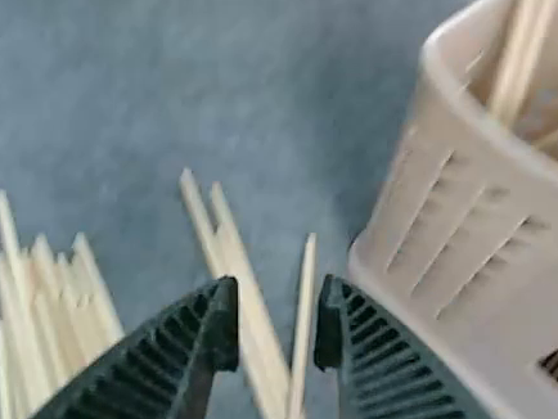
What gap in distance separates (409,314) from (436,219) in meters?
0.087

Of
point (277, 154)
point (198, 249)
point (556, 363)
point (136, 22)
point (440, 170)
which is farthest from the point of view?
point (136, 22)

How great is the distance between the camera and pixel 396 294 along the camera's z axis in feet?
0.952

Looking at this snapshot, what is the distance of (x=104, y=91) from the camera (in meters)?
0.351

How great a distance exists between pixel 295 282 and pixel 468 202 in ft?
0.408

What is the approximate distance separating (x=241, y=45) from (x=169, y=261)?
15.9 cm

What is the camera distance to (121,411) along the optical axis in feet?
0.290

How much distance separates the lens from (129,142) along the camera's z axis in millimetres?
335

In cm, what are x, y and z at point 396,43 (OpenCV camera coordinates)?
(8.1, -11.4, 39.4)

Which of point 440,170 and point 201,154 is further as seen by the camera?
point 201,154

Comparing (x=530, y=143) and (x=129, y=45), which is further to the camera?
(x=129, y=45)

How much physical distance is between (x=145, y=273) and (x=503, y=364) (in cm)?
17.3

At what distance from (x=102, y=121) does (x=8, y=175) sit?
59 millimetres

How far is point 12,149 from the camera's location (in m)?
0.326

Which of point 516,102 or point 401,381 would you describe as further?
point 516,102

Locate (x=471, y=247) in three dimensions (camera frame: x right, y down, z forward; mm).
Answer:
(71, 14, 215)

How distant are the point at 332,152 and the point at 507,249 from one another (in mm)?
159

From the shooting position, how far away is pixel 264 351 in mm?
283

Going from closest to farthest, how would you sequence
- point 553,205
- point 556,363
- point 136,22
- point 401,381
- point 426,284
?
point 401,381, point 553,205, point 556,363, point 426,284, point 136,22

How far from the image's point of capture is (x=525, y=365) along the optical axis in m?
0.237

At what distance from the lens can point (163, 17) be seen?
15.21 inches

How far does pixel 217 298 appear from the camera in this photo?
0.392ft

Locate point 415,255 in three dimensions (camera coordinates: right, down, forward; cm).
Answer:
(5.9, 2.0, 25.1)
